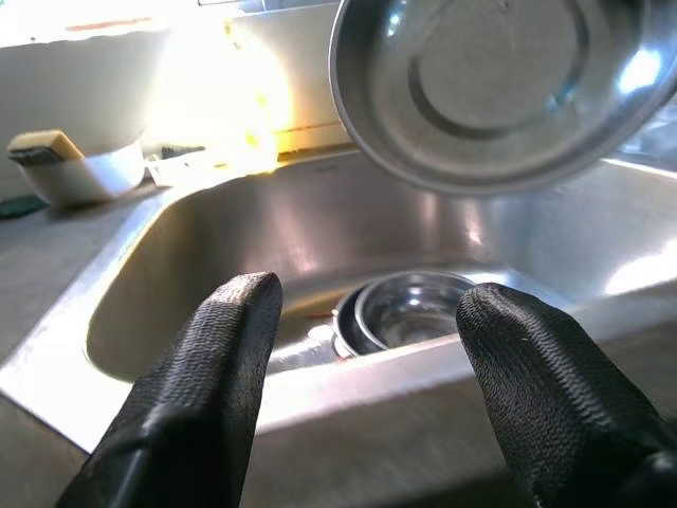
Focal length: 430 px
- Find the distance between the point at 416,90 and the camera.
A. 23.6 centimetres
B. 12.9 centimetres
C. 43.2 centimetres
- A
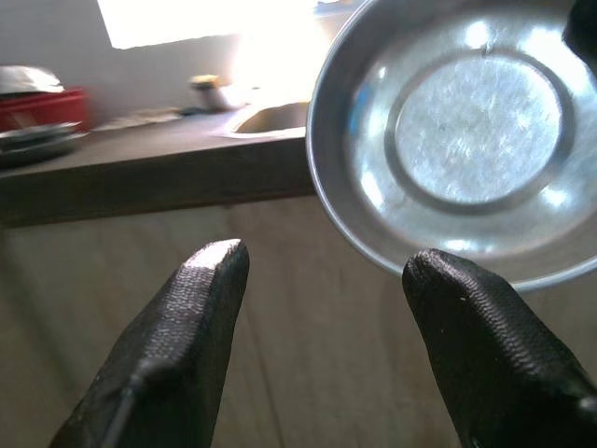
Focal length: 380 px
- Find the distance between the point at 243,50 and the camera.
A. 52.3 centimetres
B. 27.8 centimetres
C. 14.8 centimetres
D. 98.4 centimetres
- D
